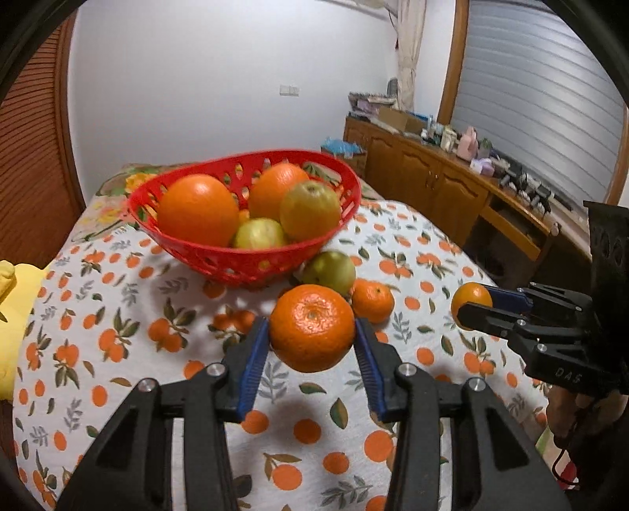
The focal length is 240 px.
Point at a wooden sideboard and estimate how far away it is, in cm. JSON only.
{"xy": [432, 184], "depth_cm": 133.3}
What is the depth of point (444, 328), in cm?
23.6
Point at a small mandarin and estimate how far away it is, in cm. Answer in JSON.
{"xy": [372, 300], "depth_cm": 21.9}
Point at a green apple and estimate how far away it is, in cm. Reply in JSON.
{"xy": [329, 272], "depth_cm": 22.1}
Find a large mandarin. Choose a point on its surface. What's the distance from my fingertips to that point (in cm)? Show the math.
Where the fingertips would meet: pixel (311, 324), depth ≈ 13.1 cm
Large mandarin: pixel (311, 328), depth ≈ 10.8 cm
Ahead = object depth - fingertip depth = 10.8 - 13.1 = -2.3 cm
Right of the fingertips ≈ 0.0 cm
Down from the fingertips ≈ -0.4 cm
Total distance = sqrt(ahead^2 + right^2 + down^2) = sqrt((-2.3)^2 + 0.0^2 + (-0.4)^2) = 2.3 cm
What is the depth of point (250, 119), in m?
1.747
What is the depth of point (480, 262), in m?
1.348
